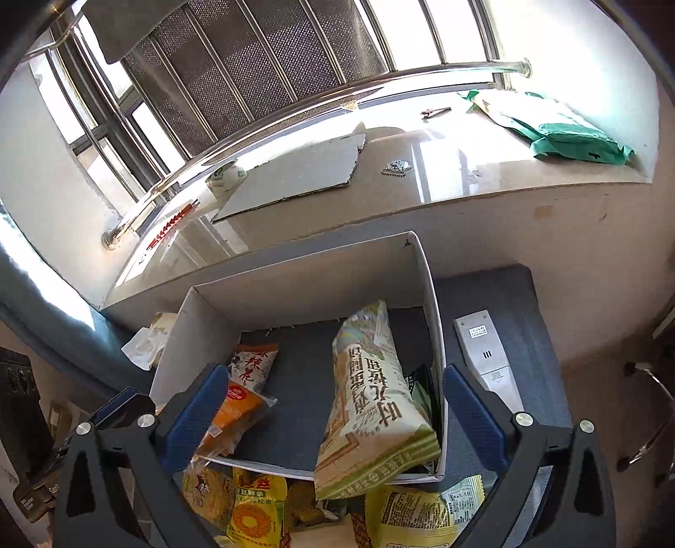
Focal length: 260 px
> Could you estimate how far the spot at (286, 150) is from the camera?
About 54.7 cm.
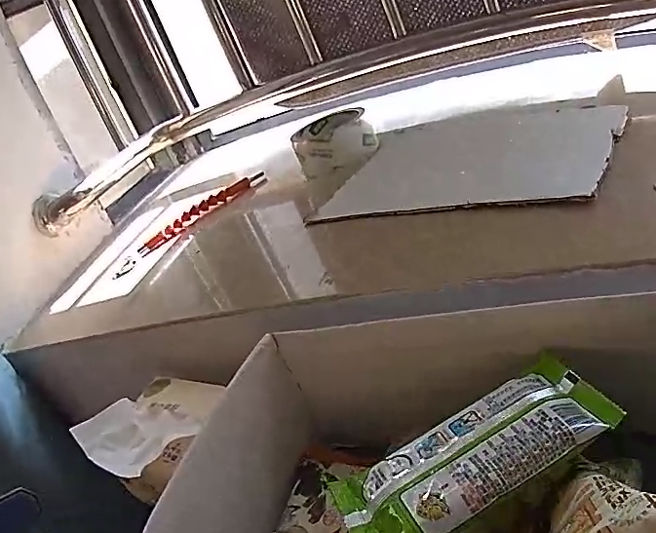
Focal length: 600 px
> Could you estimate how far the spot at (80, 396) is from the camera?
About 66.3 cm.
